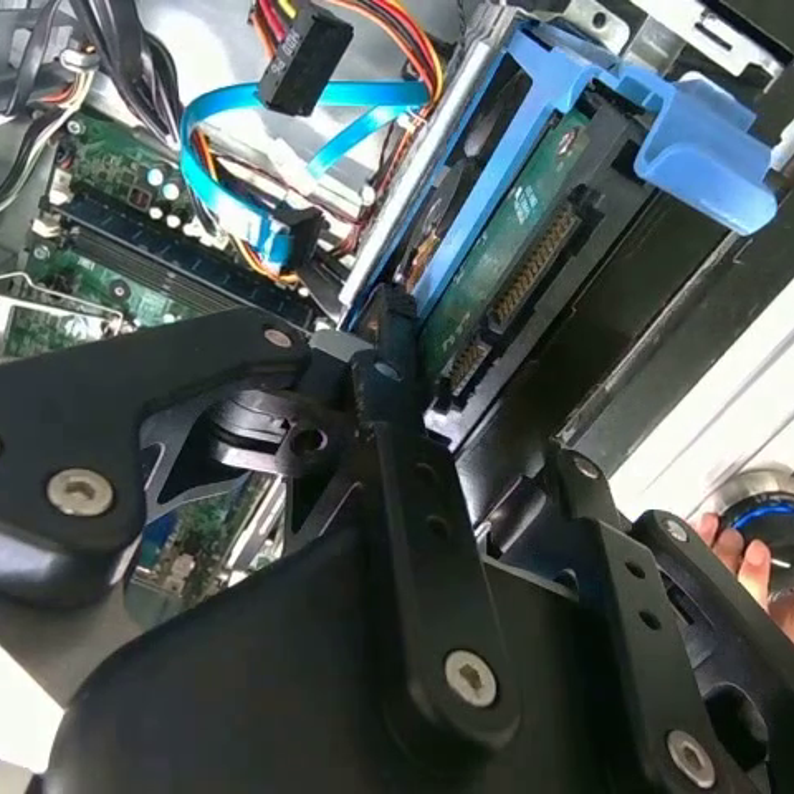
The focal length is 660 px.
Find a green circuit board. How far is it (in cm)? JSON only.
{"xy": [530, 227], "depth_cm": 12.7}
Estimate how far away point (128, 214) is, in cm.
32.9
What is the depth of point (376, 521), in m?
0.082
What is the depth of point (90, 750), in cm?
5.0
